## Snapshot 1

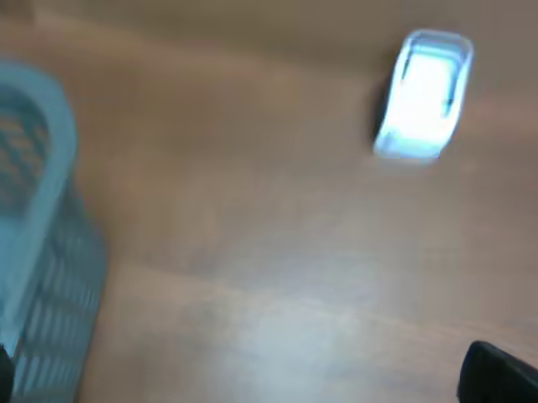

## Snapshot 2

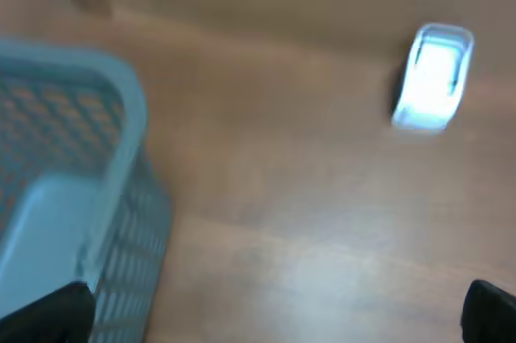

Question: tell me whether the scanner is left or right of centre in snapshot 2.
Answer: Right

